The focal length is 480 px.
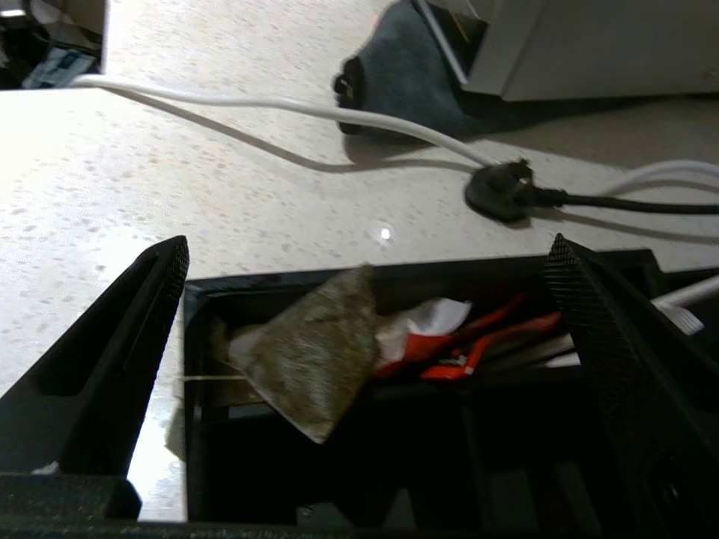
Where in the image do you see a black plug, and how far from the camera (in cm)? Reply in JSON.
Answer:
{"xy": [501, 196], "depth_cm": 28.7}

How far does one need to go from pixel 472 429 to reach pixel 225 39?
326 mm

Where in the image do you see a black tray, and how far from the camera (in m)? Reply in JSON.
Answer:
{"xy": [449, 269], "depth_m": 0.161}

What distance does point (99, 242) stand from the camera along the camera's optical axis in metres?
0.24

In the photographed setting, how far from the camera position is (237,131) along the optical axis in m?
0.30

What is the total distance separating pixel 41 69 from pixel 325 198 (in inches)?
43.22

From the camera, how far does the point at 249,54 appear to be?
1.122ft

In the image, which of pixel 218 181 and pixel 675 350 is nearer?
pixel 675 350

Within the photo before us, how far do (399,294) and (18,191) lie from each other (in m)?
0.23

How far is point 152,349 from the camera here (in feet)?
0.30

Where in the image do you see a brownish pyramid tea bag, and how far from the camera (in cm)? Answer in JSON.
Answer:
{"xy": [310, 352], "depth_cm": 13.0}

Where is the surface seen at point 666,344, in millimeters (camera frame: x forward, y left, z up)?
(90, -56, -14)

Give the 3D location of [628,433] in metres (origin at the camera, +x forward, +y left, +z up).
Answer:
(0.090, -0.049, -0.030)

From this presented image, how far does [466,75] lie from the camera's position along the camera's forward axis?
1.016 feet

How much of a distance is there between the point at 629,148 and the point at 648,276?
220 millimetres

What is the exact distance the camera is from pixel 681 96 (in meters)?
0.40

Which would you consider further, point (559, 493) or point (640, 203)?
point (640, 203)

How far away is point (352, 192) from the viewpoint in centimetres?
28.9

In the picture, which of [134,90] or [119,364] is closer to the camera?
[119,364]

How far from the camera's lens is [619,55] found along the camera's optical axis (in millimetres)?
316
